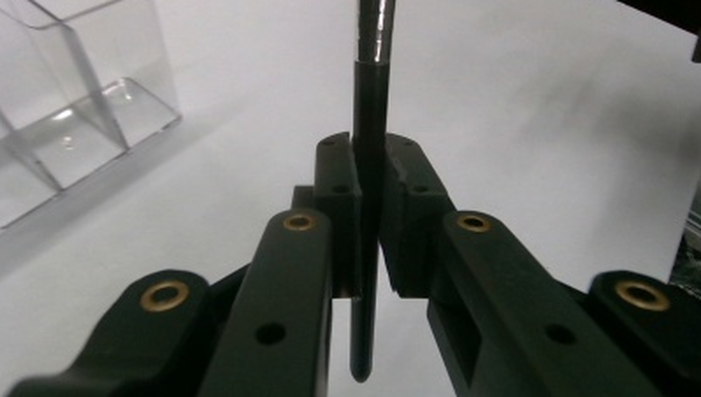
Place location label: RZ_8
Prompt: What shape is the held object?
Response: Long, thin and rod-like

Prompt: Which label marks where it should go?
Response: RZ_8

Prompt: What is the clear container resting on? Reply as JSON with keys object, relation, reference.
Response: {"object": "clear container", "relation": "on", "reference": "white surface"}

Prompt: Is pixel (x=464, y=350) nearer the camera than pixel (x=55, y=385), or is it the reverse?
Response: pixel (x=55, y=385)

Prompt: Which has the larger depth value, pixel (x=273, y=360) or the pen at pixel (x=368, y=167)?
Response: pen at pixel (x=368, y=167)

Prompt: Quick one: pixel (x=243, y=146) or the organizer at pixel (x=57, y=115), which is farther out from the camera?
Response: pixel (x=243, y=146)

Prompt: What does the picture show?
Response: A black robot gripper holds a slim black stick with a silver section above a white surface, with a clear plastic divided container at the upper left.

